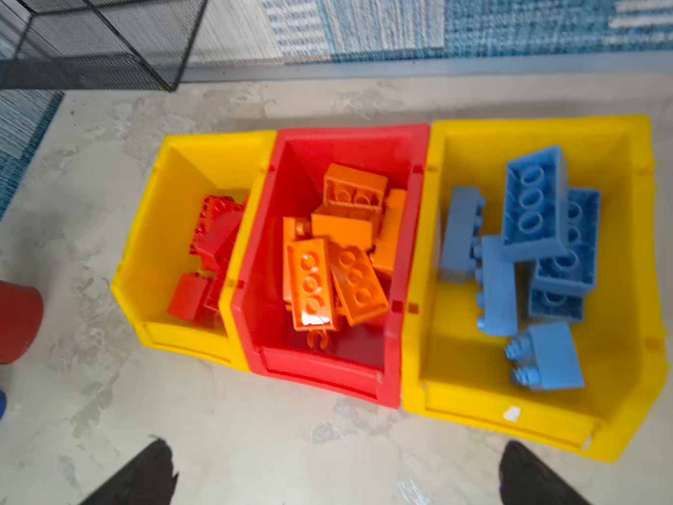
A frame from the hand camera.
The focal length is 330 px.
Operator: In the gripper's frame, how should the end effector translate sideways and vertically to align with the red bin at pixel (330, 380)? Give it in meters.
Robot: Left: 0.006 m, down: 0.085 m.
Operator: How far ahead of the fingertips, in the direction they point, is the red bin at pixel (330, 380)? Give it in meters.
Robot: 0.129 m.
